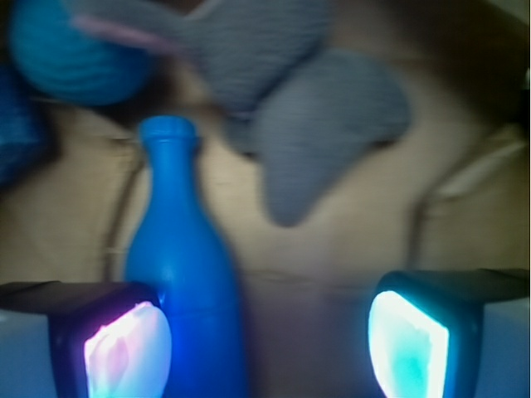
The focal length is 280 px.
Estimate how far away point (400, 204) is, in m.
0.09
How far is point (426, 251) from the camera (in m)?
0.09
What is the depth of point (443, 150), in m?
0.09
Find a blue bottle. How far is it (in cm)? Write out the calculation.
Position in the image: (177, 253)
Edge pixels: (125, 277), (226, 249)
Span in the image = sqrt((226 - 125)^2 + (277 - 249)^2) = 105 px
Actual span ≈ 3.0 cm
Distance = focal length * actual span / span in the image = 280 * 3.0 / 105 = 8.0 cm
